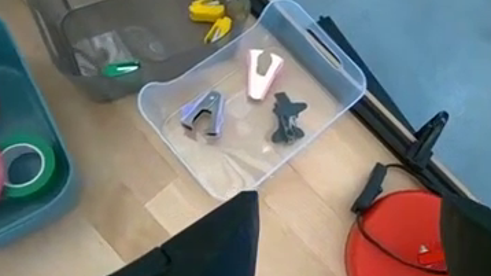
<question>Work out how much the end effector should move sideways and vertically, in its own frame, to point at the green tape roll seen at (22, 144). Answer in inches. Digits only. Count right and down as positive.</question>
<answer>(-11.4, 4.0)</answer>
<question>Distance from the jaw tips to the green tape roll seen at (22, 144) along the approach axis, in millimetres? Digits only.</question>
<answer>297</answer>
